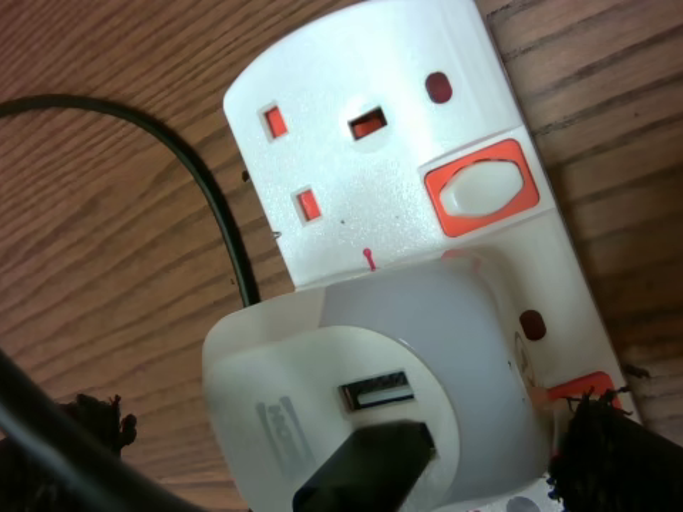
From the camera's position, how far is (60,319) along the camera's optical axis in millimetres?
205

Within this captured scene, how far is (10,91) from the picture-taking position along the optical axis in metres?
0.191

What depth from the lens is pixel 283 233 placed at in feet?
0.390

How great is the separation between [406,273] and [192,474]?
156 mm

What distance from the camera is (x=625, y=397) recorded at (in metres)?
0.102

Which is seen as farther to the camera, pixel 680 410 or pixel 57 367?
pixel 57 367

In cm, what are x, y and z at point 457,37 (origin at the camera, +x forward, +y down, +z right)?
(9.7, -4.6, 2.5)

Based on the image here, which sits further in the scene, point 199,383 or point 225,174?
point 199,383

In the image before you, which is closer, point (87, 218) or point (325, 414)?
point (325, 414)

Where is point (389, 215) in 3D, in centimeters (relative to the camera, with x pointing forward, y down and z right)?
(10.6, -0.9, 1.1)

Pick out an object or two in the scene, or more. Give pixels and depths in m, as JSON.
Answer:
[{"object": "white adapter", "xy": [364, 357], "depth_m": 0.078}, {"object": "red-framed switch", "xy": [478, 192], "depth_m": 0.099}]

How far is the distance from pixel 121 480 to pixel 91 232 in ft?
0.530

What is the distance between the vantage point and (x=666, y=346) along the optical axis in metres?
0.111

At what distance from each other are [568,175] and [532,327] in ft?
0.134

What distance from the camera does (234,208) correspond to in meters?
0.156

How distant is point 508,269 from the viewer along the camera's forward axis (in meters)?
0.098

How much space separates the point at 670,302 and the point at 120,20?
18.9 cm

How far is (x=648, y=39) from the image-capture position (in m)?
0.101
